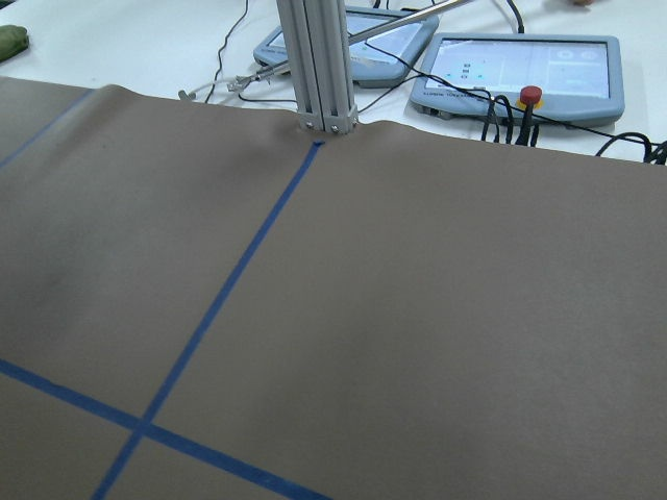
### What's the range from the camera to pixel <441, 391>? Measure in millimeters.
354 millimeters

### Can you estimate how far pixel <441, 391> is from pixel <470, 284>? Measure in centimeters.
10.1 centimeters

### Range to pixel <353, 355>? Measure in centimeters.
38.2 centimeters

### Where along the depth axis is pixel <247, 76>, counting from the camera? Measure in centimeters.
85.4 centimeters

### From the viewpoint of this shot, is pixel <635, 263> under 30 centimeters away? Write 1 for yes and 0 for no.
0

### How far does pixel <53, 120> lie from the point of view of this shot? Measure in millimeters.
679 millimeters

